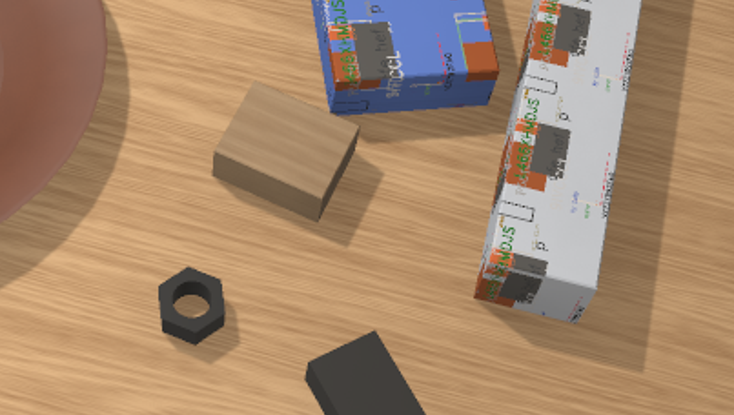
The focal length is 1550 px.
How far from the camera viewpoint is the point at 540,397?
0.641 m

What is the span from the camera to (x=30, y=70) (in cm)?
67.4

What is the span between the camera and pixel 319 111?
0.665 m

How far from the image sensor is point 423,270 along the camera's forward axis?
66.1 cm

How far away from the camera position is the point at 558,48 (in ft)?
2.225

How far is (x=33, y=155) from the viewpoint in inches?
25.39
